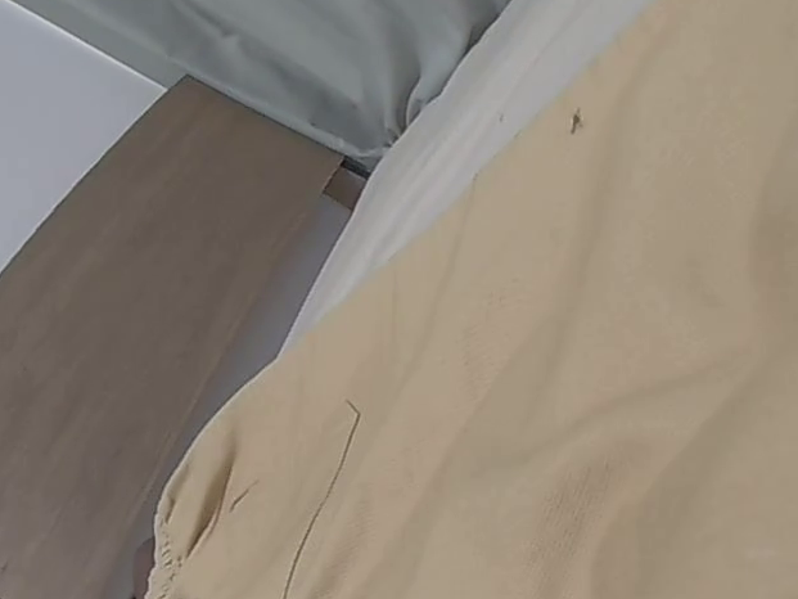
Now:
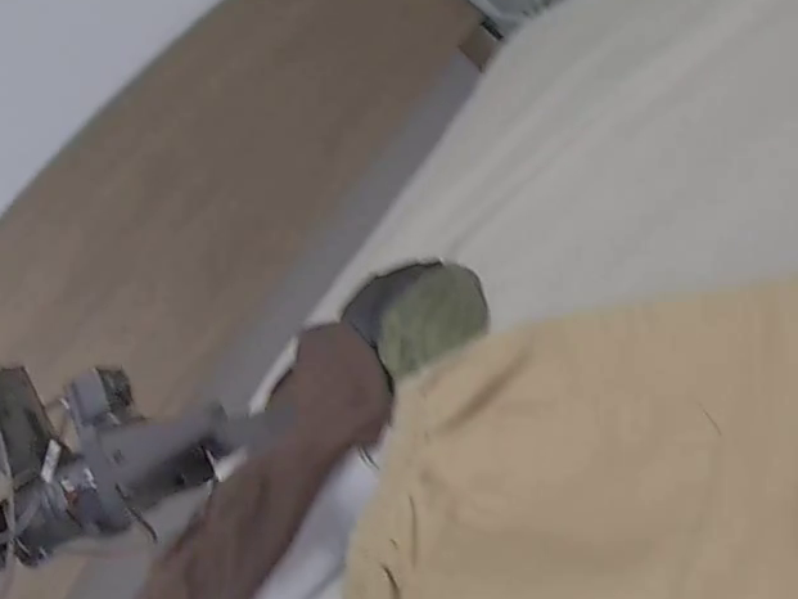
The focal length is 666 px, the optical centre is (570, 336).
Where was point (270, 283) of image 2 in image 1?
[156, 489]
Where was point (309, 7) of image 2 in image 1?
[156, 188]
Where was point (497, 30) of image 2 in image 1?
[361, 168]
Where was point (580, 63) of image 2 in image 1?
[410, 175]
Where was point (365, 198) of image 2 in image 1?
[248, 375]
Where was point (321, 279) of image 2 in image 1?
hidden
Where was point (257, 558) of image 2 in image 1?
out of view
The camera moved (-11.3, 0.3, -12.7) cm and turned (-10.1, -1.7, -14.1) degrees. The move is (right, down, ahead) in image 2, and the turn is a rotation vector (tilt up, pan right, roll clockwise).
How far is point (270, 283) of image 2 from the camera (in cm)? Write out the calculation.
Match in image 1: (156, 489)
Lens distortion: too large to triangulate
Estimated depth ≈ 103.1 cm
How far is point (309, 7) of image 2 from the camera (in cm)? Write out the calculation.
Match in image 1: (156, 188)
Lens distortion: too large to triangulate
Estimated depth ≈ 115.5 cm
